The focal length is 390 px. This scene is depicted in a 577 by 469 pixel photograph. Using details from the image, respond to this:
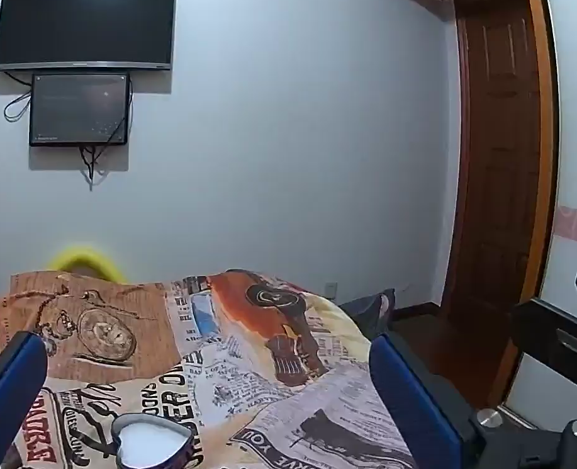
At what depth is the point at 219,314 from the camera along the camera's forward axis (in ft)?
3.041

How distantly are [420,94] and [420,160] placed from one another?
1.283ft

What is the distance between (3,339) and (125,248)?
3.135 ft

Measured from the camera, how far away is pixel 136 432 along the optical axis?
1.336 feet

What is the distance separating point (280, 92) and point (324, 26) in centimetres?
45.0

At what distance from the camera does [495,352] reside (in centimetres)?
191.0

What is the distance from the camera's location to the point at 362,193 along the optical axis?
2.009 metres

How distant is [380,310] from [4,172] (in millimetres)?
1779

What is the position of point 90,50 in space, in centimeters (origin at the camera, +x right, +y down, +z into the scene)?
(-73.2, -72.1, 122.6)

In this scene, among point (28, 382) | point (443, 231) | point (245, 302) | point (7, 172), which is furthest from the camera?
point (443, 231)

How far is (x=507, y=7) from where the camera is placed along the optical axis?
1.669 m

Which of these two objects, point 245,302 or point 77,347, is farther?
point 245,302

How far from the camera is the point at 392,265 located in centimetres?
222.2

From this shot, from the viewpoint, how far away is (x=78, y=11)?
1166 millimetres

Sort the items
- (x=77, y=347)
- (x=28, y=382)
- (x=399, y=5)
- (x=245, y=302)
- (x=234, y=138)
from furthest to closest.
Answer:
(x=399, y=5) → (x=234, y=138) → (x=245, y=302) → (x=77, y=347) → (x=28, y=382)

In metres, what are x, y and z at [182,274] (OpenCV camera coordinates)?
(-0.465, 0.179, 1.654)

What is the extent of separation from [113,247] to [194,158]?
50.9 cm

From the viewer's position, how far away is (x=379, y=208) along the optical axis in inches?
82.14

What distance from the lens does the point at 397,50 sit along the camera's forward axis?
196.3 cm

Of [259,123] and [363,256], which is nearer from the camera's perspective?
[259,123]

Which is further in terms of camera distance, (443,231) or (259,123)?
(443,231)

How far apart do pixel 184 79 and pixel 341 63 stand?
2.651ft

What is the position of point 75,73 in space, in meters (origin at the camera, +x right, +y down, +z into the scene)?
(-0.789, -0.626, 1.224)
